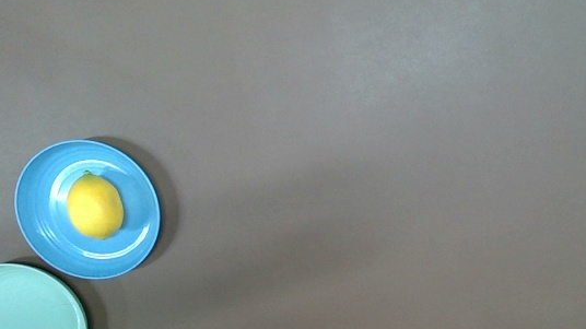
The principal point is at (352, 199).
Q1. Roughly where is the lemon relative to the camera, in mm? Use x right, y down, z forward for the axes and give x, y, z.
A1. [-335, 13, 548]

